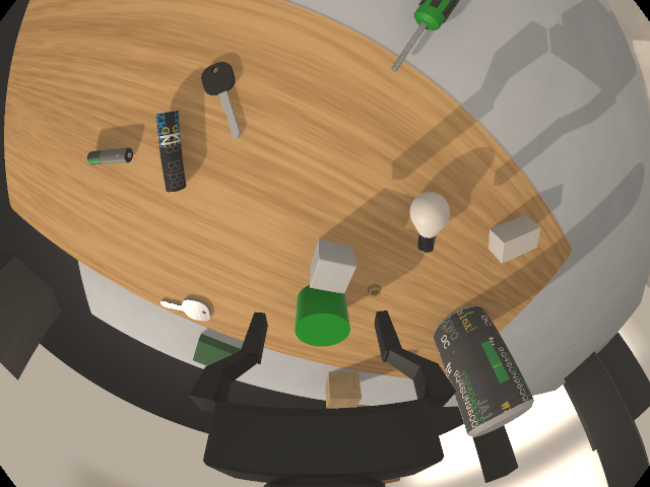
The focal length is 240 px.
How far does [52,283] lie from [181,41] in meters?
2.403

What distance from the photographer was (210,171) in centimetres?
13.9

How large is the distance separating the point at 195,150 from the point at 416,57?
5.71 inches

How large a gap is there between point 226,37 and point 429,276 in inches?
8.83

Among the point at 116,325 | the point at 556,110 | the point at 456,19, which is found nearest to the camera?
the point at 456,19

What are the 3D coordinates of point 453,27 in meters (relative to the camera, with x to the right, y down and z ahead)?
(0.078, -0.131, 0.092)

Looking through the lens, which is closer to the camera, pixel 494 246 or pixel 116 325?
pixel 494 246

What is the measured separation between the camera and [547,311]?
0.818 ft

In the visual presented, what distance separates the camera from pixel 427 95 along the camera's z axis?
118 millimetres

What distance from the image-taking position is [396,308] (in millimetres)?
210

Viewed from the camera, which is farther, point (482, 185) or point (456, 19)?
point (482, 185)

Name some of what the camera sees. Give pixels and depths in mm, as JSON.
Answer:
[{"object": "nut", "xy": [375, 292], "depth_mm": 194}, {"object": "key", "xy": [221, 88], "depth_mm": 110}, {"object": "block", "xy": [513, 238], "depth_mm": 149}, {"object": "cube", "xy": [332, 267], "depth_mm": 151}, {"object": "battery", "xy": [171, 150], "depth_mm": 117}, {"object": "bulb", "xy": [429, 218], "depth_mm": 135}]

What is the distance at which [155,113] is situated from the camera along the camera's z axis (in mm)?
114

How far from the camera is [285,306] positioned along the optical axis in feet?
0.667

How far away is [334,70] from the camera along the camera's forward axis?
11.1cm

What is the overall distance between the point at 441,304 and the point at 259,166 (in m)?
0.198

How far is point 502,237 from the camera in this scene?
0.155 metres

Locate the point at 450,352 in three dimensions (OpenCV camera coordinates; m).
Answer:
(0.118, 0.103, 0.194)
